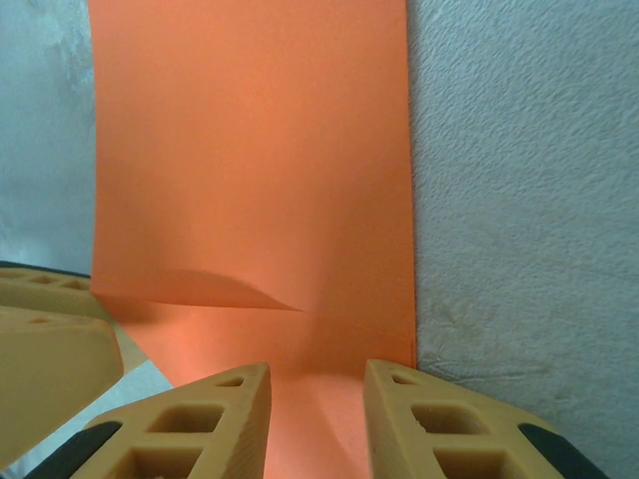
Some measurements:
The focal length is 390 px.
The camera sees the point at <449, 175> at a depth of 0.071 m.
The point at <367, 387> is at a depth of 0.091 m.
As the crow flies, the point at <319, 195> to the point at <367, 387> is 0.046 m.
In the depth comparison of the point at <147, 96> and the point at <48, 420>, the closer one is the point at <48, 420>.
